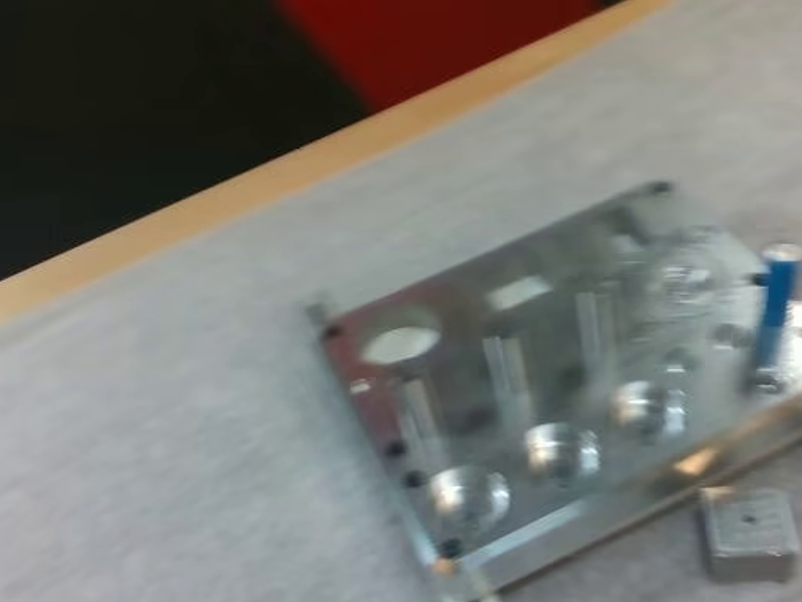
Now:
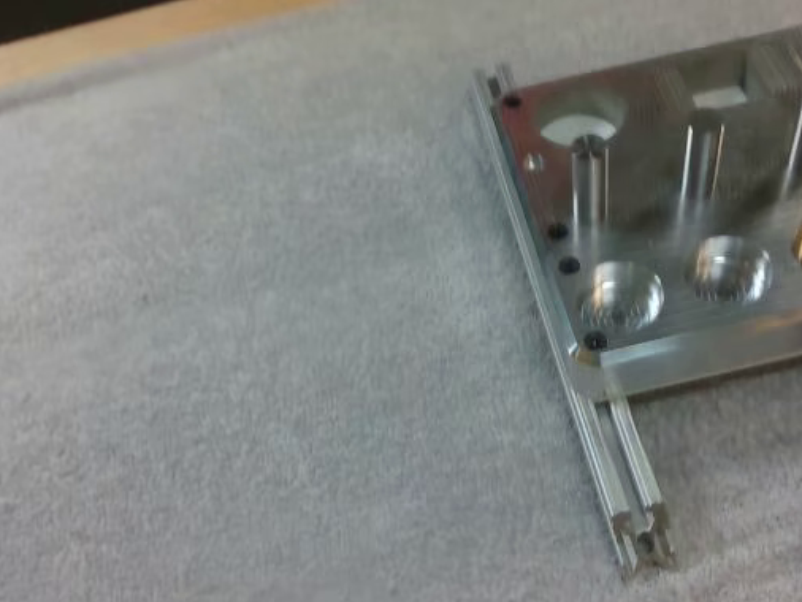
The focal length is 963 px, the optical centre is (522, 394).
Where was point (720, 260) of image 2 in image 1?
[551, 444]
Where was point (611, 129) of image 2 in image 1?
[429, 338]
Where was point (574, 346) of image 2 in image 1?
[433, 556]
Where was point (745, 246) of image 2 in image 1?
[570, 427]
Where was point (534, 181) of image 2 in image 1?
[369, 401]
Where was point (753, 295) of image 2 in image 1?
[588, 471]
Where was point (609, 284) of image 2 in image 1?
[456, 487]
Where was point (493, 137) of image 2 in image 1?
[325, 366]
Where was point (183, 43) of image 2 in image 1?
[14, 322]
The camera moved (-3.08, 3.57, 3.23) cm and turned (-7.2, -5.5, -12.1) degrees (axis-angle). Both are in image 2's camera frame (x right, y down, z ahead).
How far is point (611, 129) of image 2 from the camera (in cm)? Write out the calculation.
Match in image 1: (429, 338)
Lens distortion: small
Without the rotation = (429, 338) rotated by (7.2, 5.5, 12.1) degrees = (547, 207)
Parallax in y = 207 − 129 = 78 px
Pixels from centre = 207 − 394 = -187 px
Depth = (focal length × move down − pixels from centre × move ahead) ÷ parallax = (963 × 3.57 − (-187) × 3.23) ÷ 78 = (3437.91 − (-604.01)) ÷ 78 = 4041.92 ÷ 78 = 51.8 cm
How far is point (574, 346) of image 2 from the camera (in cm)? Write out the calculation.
Match in image 1: (433, 556)
Lens distortion: small
Without the rotation = (433, 556) rotated by (7.2, 5.5, 12.1) degrees = (507, 422)
Parallax in y = 422 − 346 = 76 px
Pixels from centre = 422 − 394 = 28 px
Depth = (focal length × move down − pixels from centre × move ahead) ÷ parallax = (963 × 3.57 − 28 × 3.23) ÷ 76 = (3437.91 − 90.44) ÷ 76 = 3347.47 ÷ 76 = 44.0 cm
